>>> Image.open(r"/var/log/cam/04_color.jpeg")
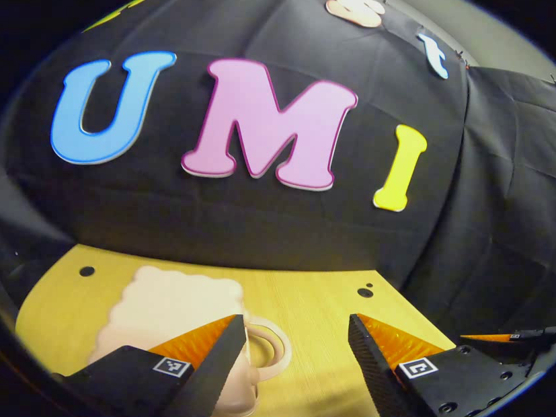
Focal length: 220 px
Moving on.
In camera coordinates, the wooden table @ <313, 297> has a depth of 523 mm.
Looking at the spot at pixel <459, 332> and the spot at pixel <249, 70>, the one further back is the spot at pixel <459, 332>.
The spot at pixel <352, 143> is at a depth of 482 mm.
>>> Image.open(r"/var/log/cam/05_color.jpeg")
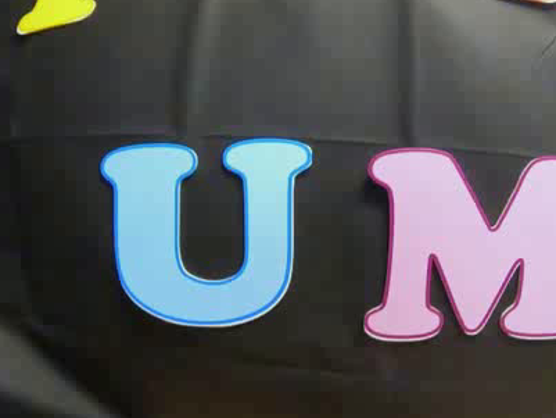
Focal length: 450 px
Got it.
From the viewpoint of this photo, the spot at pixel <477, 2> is 693 mm away.
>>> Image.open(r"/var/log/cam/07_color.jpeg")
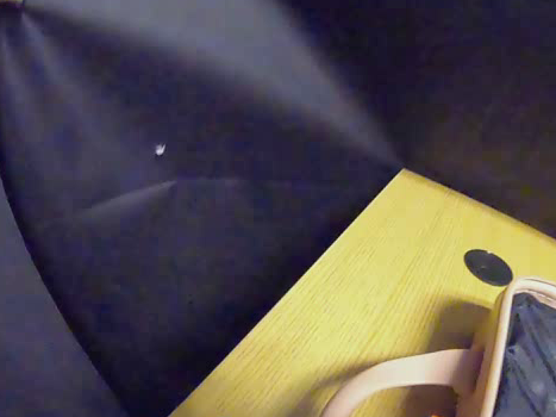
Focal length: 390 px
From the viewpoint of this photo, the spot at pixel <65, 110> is 326 mm away.
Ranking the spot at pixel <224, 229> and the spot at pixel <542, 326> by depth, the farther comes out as the spot at pixel <224, 229>.
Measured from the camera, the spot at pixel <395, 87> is 378 mm away.
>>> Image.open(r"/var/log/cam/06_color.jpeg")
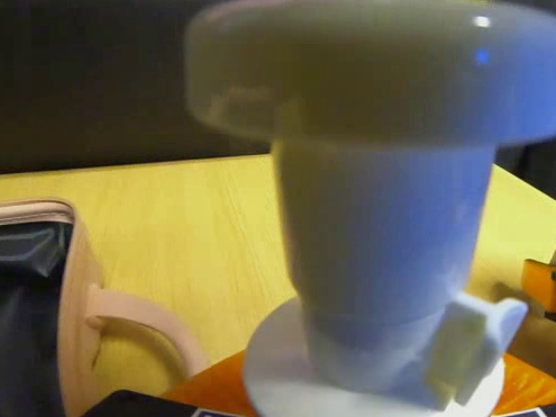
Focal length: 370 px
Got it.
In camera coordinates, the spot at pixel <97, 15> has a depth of 288 mm.
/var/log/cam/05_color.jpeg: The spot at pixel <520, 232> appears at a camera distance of 614 mm.
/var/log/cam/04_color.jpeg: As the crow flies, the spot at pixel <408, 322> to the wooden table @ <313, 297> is 300 mm.
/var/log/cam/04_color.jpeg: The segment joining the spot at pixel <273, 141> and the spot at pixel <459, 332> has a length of 1145 mm.
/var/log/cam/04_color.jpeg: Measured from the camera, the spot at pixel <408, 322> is 454 mm away.
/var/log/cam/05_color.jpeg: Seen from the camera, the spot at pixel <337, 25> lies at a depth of 715 mm.
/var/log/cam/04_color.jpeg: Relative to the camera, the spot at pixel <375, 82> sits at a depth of 424 mm.
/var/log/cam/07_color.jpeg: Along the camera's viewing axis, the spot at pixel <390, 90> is 385 mm out.
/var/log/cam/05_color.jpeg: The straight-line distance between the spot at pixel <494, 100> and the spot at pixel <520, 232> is 251 mm.
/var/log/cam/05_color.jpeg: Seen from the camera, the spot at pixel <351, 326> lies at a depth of 648 mm.
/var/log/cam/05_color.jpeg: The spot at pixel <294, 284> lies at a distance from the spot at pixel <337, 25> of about 503 mm.
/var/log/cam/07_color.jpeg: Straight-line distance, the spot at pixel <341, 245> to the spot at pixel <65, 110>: 307 mm.
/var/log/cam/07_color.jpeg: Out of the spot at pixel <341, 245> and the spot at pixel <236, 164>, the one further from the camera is the spot at pixel <236, 164>.
